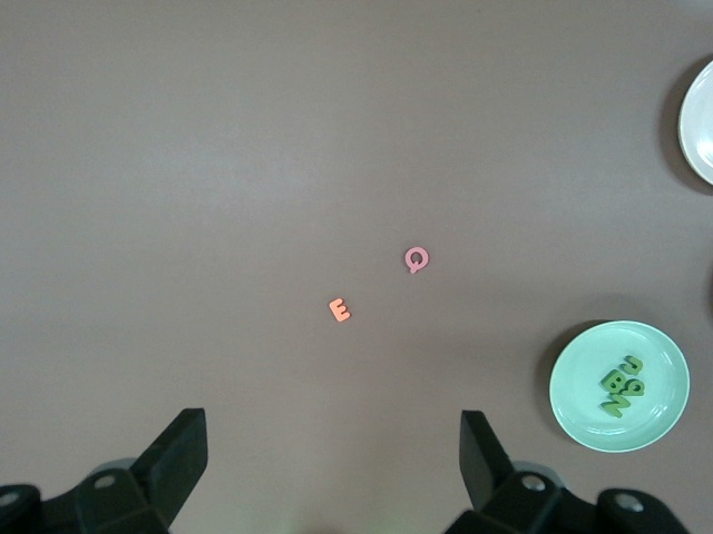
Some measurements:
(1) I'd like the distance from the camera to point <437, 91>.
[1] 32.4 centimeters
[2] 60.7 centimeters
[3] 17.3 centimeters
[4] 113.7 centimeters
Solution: [2] 60.7 centimeters
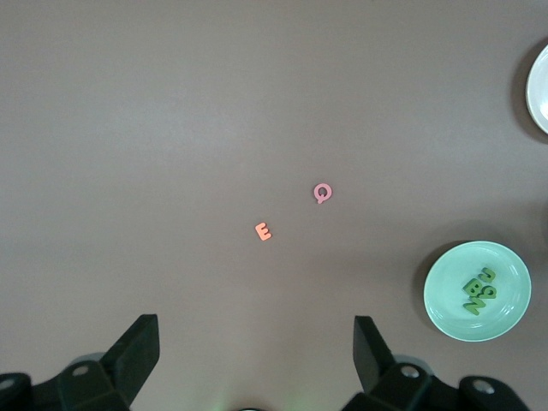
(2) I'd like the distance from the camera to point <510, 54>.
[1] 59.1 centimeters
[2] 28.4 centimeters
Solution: [1] 59.1 centimeters
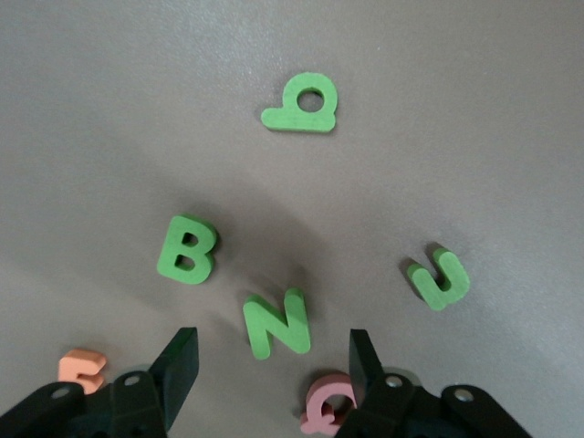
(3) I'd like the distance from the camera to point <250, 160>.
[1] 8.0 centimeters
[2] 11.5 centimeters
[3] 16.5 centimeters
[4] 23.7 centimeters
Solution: [3] 16.5 centimeters
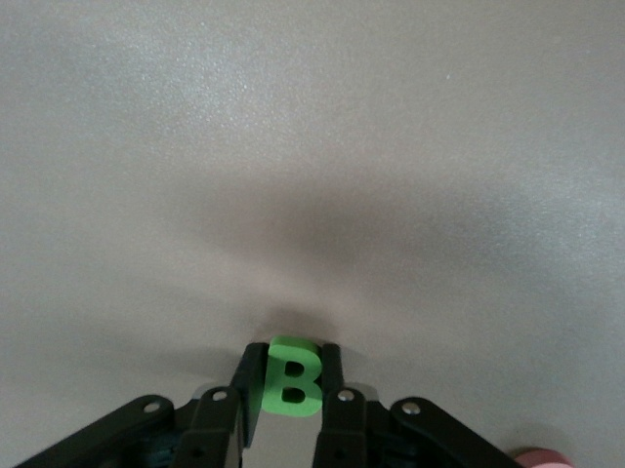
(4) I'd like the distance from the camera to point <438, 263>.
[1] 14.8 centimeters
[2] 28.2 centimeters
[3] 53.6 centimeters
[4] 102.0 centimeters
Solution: [1] 14.8 centimeters
